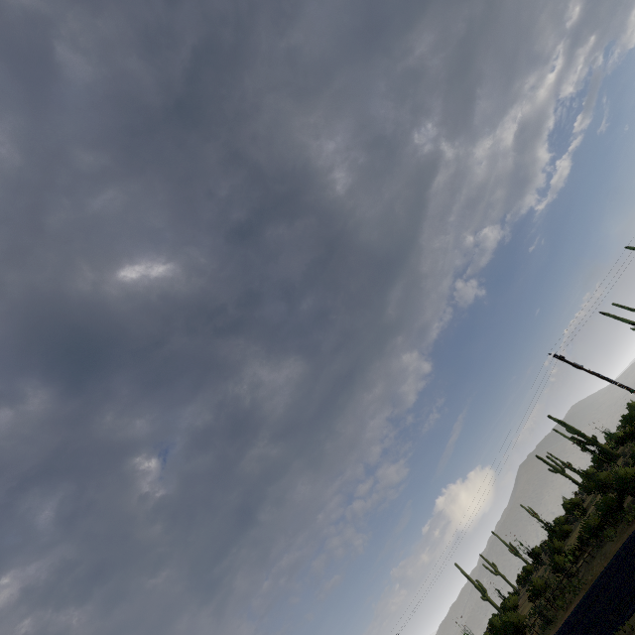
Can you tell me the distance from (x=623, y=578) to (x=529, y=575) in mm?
53107

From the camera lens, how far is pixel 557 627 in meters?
20.9

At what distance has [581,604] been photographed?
61.3 ft

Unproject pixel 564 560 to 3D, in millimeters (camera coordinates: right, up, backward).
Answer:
(22666, -22301, -29188)

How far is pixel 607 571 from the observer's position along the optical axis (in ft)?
59.3

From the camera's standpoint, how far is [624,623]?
12.2 m

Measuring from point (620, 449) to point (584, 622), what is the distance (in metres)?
41.7

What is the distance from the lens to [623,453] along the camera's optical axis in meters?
36.6

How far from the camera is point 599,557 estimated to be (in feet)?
68.9

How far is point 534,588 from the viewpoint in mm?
31812

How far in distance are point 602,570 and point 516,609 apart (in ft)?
133

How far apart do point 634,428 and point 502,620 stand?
2753cm

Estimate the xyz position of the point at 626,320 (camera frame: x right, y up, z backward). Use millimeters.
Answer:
(43257, -486, -44438)

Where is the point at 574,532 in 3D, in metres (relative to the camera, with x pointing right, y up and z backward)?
(31.47, -26.26, -38.81)

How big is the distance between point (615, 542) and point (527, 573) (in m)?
46.4

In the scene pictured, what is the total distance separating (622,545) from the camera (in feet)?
60.4

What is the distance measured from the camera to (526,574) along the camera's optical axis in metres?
53.3
